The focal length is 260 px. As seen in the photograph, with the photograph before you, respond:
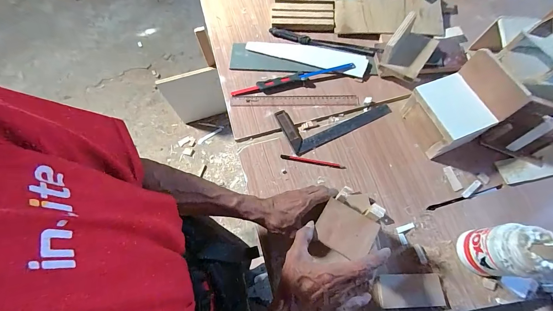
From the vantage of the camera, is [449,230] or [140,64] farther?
[140,64]

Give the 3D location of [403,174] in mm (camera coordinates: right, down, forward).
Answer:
(270, 41, 564)

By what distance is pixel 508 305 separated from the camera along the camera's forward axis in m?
0.455

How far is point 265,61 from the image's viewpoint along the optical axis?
0.679 m

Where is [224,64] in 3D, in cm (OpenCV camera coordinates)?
(-13.3, -23.4, 68.0)

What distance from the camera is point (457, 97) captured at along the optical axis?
51.9 centimetres

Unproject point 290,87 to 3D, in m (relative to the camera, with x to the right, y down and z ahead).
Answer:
(0.033, -0.167, 0.647)

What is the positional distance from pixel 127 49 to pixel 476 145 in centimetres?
196.6

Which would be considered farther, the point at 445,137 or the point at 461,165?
the point at 461,165

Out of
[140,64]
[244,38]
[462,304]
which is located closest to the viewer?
[462,304]

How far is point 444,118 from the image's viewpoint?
505 millimetres

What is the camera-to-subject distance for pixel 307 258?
371 millimetres

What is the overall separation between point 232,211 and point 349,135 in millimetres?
322

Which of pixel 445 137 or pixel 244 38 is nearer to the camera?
pixel 445 137

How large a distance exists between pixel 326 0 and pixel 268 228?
0.641m

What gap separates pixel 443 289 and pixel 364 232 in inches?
8.56

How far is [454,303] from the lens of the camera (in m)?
0.465

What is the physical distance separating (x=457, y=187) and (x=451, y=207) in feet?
0.150

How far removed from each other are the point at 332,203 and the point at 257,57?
1.457ft

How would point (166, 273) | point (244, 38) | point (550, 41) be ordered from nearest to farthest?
point (166, 273), point (550, 41), point (244, 38)

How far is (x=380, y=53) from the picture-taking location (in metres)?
0.654

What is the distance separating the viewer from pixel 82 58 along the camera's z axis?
1.850 meters

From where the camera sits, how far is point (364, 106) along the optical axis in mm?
627
